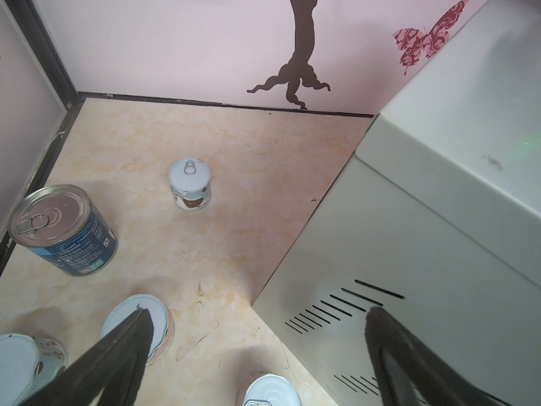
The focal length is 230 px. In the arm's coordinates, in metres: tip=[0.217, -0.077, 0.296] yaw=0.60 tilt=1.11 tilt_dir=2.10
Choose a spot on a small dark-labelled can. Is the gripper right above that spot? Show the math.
Small dark-labelled can: pixel (57, 224)
Spot straight below the gripper: (228, 361)
Error right in the image ≈ -0.224 m
Error up in the image ≈ 0.128 m
Image right, in the arm's axes = (cos(yaw), sin(yaw)) = (cos(0.60), sin(0.60)) = (0.825, 0.565)
Image up, in the arm's axes = (-sin(yaw), cos(yaw)) = (-0.565, 0.825)
Move = error right * image right + error up * image up = -0.224 * (0.825, 0.565) + 0.128 * (-0.565, 0.825) = (-0.257, -0.021) m
Target = tip + move = (0.217, -0.077) + (-0.257, -0.021) = (-0.040, -0.098) m
Length of the move = sqrt((-0.257)^2 + (-0.021)^2) = 0.258 m
Lined up (within 0.02 m)? 0.258 >= 0.02, so no
